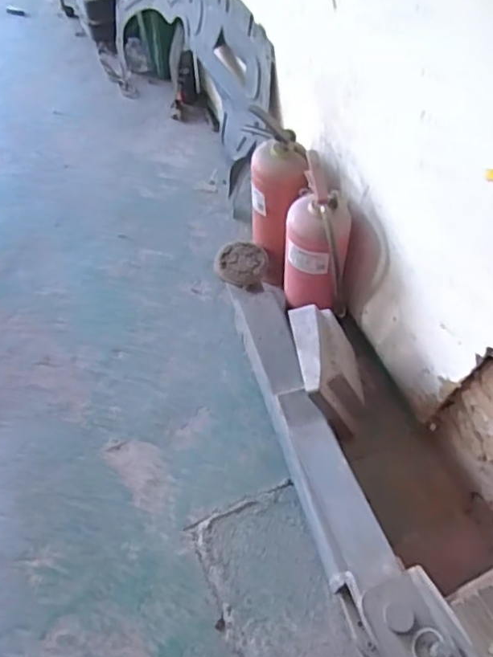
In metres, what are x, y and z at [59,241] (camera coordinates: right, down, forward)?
(-0.516, -0.241, 1.666)

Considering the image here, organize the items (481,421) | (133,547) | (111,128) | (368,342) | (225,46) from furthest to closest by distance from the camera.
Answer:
(111,128), (225,46), (368,342), (133,547), (481,421)

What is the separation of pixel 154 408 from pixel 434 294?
2.190 ft

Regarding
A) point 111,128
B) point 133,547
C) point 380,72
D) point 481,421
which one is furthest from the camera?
point 111,128

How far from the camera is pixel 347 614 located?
3.678ft

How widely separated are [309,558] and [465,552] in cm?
30.9

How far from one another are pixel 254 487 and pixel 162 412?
26.5 cm

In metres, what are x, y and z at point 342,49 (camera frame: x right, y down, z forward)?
(0.175, -0.510, 1.091)

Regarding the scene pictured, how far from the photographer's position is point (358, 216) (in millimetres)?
1266

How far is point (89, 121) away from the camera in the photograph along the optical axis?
2.00 metres

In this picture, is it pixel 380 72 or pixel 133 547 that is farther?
pixel 133 547

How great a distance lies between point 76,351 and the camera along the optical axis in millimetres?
1494

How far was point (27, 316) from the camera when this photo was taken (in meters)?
1.53

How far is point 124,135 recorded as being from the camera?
195.0 cm

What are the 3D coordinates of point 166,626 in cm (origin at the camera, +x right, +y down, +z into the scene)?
(-14.9, 55.6, 117.6)

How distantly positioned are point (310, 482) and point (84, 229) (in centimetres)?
95.1

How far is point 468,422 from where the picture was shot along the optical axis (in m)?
1.17

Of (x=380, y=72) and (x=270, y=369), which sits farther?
(x=270, y=369)

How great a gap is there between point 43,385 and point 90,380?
4.39 inches

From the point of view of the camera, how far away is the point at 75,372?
1.47 metres

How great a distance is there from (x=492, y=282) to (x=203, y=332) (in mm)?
782

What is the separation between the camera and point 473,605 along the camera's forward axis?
2.724 ft

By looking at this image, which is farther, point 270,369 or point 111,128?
point 111,128
